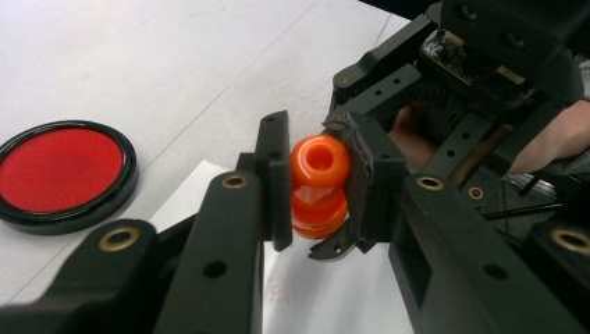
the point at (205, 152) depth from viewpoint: 202 mm
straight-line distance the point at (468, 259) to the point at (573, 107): 190 mm
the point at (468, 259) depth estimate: 52 mm
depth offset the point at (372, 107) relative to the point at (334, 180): 38 mm
